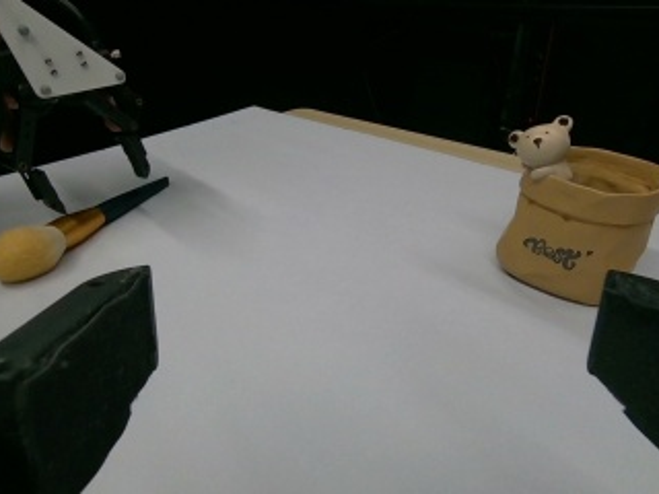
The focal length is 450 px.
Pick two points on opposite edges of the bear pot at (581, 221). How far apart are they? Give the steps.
Real size ≈ 9.9 cm
Edges: (533, 285), (597, 149)
Size in the image = √((597 − 533)² + (285 − 149)²) = 150 px
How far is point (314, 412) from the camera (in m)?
0.218
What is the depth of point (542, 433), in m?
0.201
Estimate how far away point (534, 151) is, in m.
0.253
